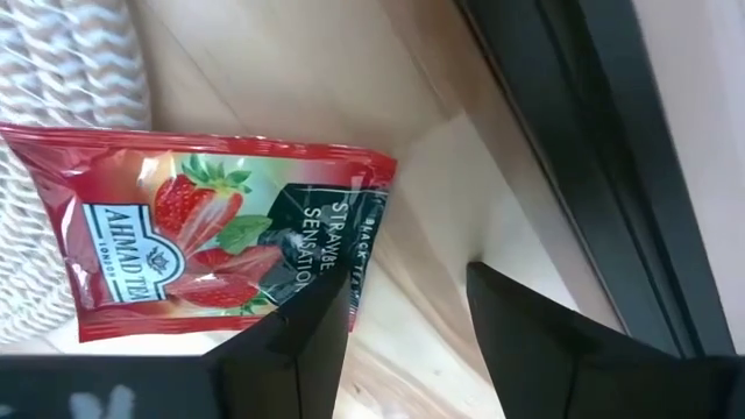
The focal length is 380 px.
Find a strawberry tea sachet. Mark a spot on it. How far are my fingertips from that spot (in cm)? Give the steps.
Where the fingertips would meet: pixel (411, 276), depth ≈ 10.9 cm
Strawberry tea sachet: pixel (205, 220), depth ≈ 8.4 cm
Forward = object depth − fingertip depth = 8.4 − 10.9 = -2.5 cm
Right of the fingertips ≈ -4.8 cm
Down from the fingertips ≈ -1.7 cm
Straight-line distance = √(forward² + right² + down²) = √((-2.5)² + (-4.8)² + (-1.7)²) = 5.7 cm
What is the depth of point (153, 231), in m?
0.084
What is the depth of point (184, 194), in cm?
8.1
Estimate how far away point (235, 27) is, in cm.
6.6
